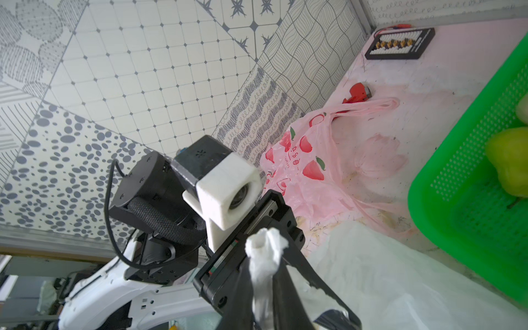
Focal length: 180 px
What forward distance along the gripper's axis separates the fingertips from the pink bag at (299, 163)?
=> 34.5 cm
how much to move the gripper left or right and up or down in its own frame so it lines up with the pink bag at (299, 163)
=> right 9.1 cm, down 11.9 cm
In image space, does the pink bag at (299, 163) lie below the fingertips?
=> no
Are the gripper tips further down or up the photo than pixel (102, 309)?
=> up
